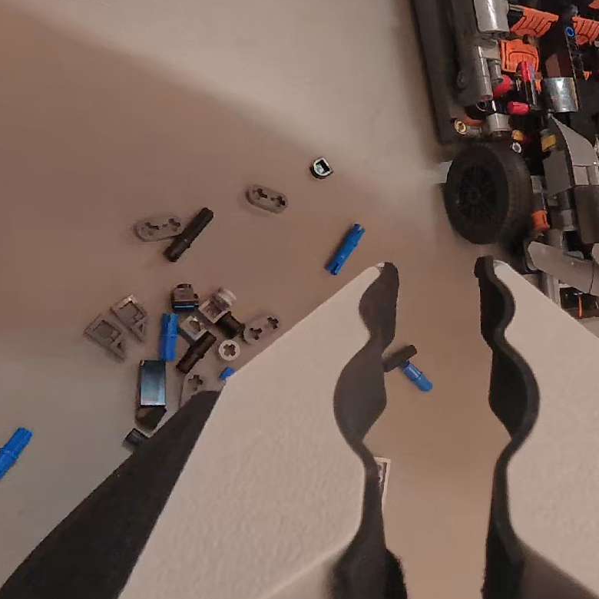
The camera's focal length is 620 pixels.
Say whether pixel x=68, y=418 sits closer to the lens than the partly built grey lego car near x=547, y=38 does. Return a boolean. Answer: true
I need the actual distance from the partly built grey lego car near x=547, y=38 to pixel x=49, y=123, not the on-screen one. In inches, please. Roughly is fine. Number only. Answer: 9
Range to pixel x=49, y=123? In inches, please. Roughly is fine. Number only. Answer: 9
